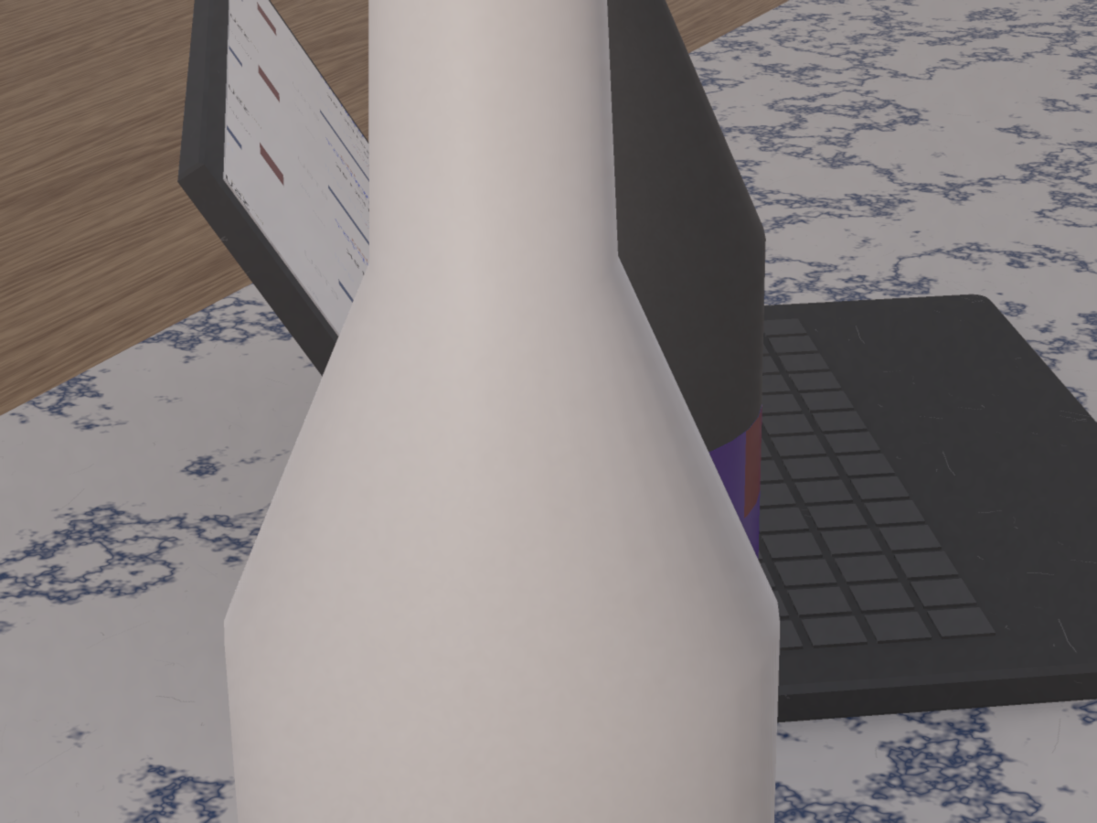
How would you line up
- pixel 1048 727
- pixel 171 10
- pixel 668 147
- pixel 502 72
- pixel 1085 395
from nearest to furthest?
pixel 502 72 → pixel 668 147 → pixel 1048 727 → pixel 1085 395 → pixel 171 10

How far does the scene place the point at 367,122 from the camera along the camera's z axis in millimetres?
3602

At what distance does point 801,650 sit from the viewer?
2.182ft

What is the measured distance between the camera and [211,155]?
58.2 centimetres

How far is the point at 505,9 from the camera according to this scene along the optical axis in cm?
27.0

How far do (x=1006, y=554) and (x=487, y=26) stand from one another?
48.2 cm

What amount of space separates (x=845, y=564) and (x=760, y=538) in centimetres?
3.2

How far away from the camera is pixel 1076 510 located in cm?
74.9

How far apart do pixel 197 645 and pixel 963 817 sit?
0.236 m

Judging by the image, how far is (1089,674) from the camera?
2.150 ft

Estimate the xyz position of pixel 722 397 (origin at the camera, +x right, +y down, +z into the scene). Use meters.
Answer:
(0.034, -0.003, 0.454)

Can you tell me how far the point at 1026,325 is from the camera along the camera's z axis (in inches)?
36.97

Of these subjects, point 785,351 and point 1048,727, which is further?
point 785,351

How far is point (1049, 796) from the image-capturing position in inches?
24.20

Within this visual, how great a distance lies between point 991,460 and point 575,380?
0.523 metres

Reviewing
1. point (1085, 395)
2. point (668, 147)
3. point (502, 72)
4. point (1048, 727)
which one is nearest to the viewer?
point (502, 72)

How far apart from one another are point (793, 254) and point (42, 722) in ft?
1.549

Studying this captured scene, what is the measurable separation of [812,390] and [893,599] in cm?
16.6

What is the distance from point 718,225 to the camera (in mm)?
444

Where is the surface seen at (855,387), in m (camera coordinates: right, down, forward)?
(0.113, -0.009, 0.848)

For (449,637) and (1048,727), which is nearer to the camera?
(449,637)

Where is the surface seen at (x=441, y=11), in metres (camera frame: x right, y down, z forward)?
(-0.013, -0.047, 0.271)

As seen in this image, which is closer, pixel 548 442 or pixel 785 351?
pixel 548 442
